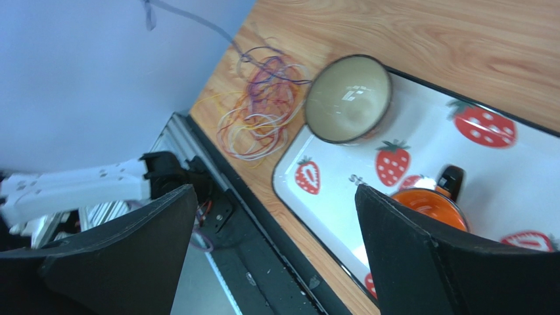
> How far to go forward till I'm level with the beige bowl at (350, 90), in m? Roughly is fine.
0.27 m more.
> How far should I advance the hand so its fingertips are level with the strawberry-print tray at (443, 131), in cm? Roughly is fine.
About 17 cm along the axis.
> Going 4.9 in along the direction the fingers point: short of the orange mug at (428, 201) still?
nope
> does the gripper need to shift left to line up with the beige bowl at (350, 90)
nope
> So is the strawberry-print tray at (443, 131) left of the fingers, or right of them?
Right for the strawberry-print tray at (443, 131).
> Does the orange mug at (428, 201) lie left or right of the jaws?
My answer: right.
